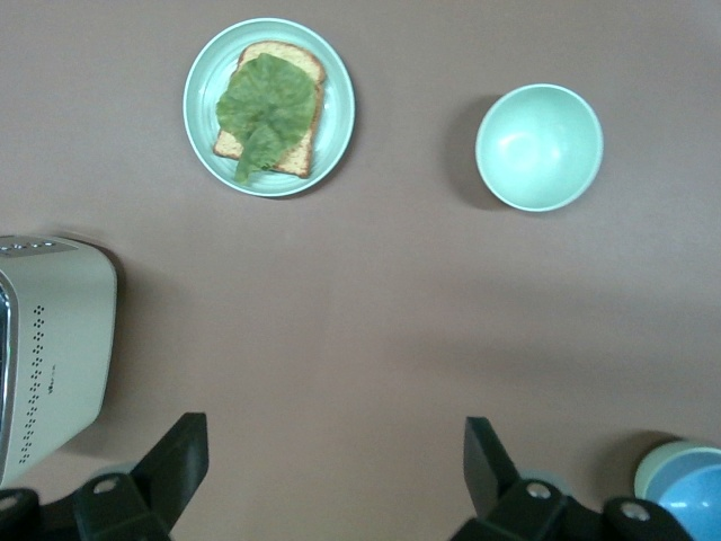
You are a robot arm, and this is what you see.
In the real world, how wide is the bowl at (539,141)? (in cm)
I'd put it at 13.5 cm.
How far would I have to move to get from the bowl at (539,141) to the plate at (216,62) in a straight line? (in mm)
approx 389 mm
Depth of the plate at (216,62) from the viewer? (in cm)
About 50.6 cm.
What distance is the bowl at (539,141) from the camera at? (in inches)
Estimated at 20.2 in.
